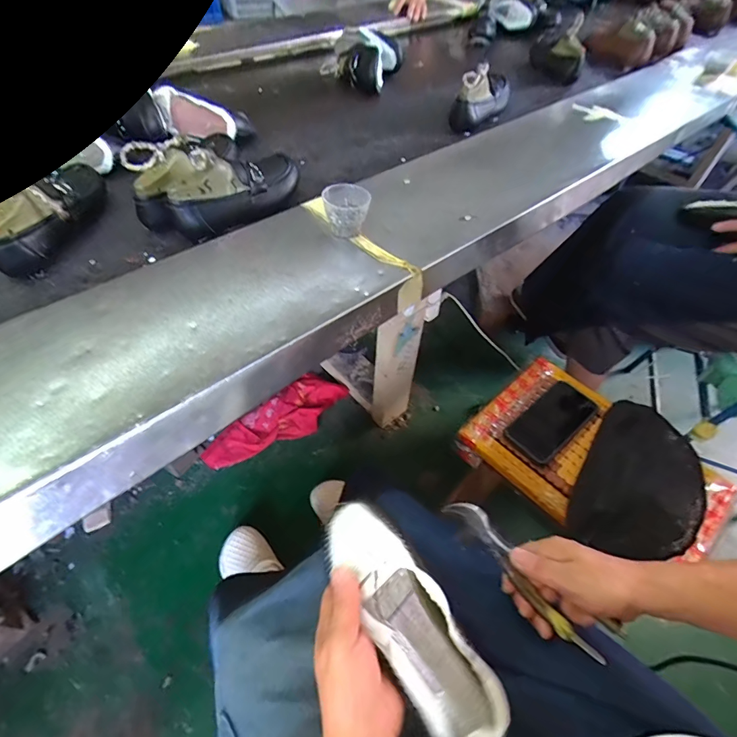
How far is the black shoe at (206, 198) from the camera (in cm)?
61.7
